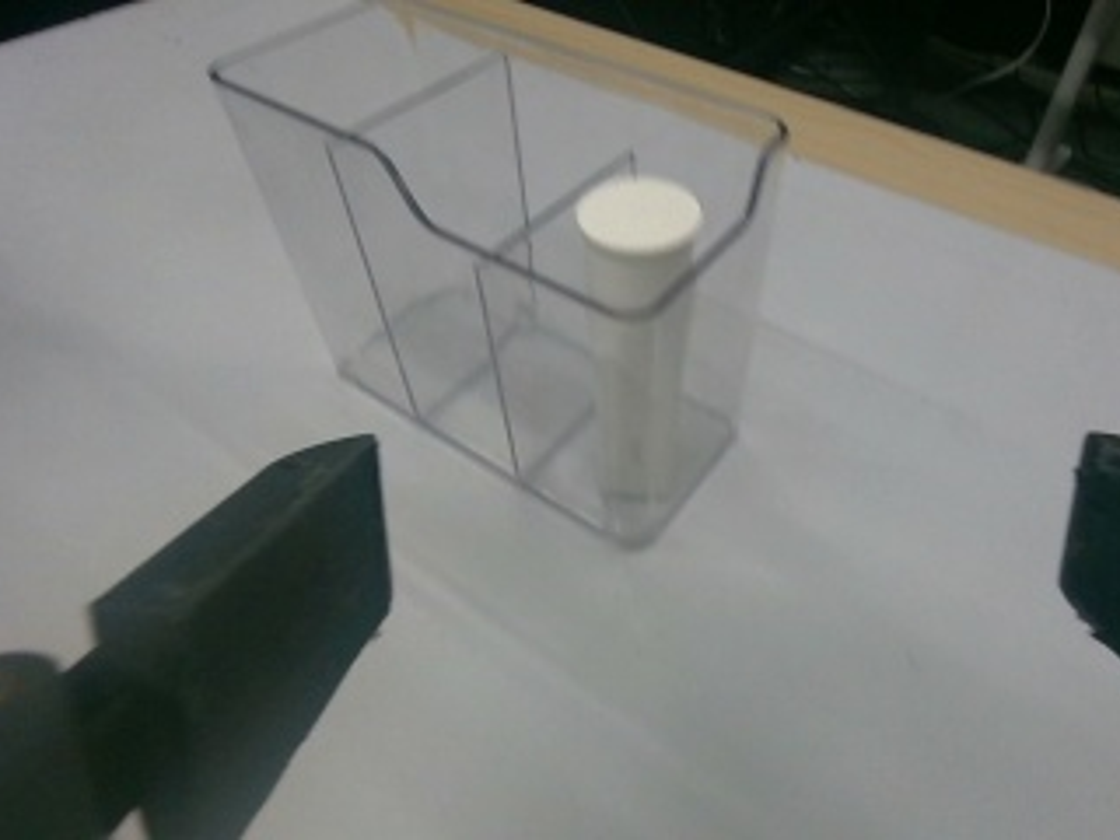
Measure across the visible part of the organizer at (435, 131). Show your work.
Physical span ≈ 13.3 cm
Edges: (265, 191), (752, 346)
Span in the image = √((752 − 265)² + (346 − 191)²) = 511 px
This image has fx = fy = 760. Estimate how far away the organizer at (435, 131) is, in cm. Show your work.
Depth = focal length × physical span / span in the image = 760 × 13.3 / 511 = 19.8 cm
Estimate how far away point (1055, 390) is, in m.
0.253
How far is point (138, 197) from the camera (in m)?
0.323
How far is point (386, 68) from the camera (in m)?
0.219
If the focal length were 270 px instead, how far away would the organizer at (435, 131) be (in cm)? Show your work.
Depth = focal length × physical span / span in the image = 270 × 13.3 / 511 = 7.0 cm
